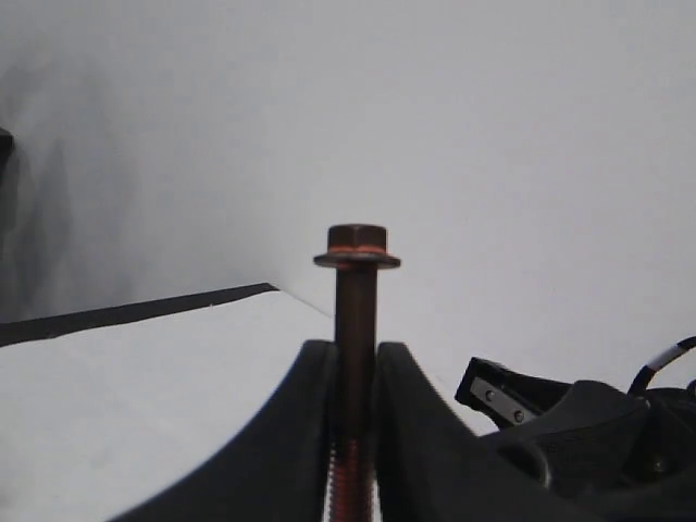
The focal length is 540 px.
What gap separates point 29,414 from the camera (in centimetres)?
43.9

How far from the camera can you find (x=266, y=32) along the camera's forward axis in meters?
0.787

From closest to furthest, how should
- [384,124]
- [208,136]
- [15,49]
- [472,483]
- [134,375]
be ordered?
1. [472,483]
2. [134,375]
3. [384,124]
4. [208,136]
5. [15,49]

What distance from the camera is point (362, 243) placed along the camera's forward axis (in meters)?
0.121

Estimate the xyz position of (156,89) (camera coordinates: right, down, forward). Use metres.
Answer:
(-0.330, -0.254, 0.926)

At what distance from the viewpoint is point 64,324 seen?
1.934ft

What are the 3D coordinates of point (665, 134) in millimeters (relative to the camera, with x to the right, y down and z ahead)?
(315, -103, 542)

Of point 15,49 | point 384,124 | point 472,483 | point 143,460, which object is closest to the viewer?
point 472,483

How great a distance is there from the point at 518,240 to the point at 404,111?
0.713 feet

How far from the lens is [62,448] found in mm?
416

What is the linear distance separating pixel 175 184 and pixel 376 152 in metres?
0.404

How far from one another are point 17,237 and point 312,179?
0.839 metres

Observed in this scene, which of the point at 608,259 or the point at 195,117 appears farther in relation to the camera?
the point at 195,117

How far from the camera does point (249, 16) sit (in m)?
0.799

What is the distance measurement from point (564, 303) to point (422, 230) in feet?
0.634

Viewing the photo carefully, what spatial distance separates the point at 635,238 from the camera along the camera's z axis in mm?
570

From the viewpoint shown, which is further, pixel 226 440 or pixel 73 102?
pixel 73 102

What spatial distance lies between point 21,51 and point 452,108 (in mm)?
962

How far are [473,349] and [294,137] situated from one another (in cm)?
39.1

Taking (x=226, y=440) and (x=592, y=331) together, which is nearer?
(x=226, y=440)

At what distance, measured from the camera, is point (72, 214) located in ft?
3.653

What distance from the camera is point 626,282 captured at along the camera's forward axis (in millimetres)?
582

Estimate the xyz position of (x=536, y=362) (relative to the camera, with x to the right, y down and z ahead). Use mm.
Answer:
(223, 149, 642)
